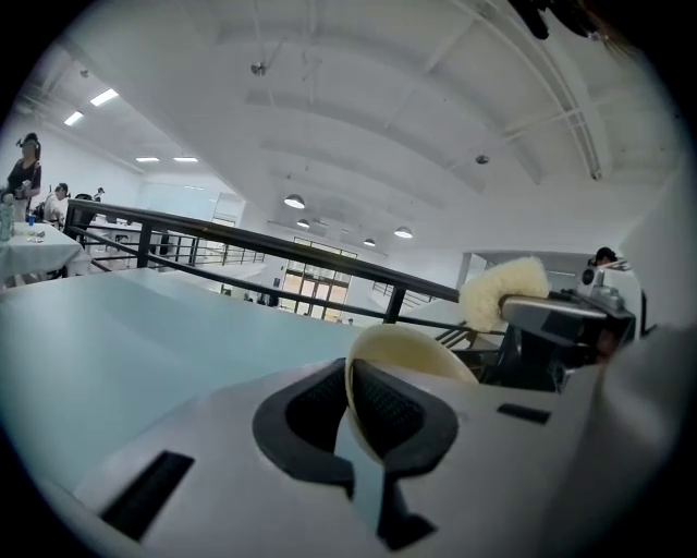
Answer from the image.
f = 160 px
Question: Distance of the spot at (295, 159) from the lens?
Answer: 391.0 centimeters.

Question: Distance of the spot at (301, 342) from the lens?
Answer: 43.8 centimeters.

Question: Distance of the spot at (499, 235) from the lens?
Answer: 284.7 centimeters.

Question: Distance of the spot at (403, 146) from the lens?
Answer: 282.6 centimeters.

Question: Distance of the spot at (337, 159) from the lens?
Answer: 377.4 centimeters.

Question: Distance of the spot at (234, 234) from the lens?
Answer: 61.9 centimeters.

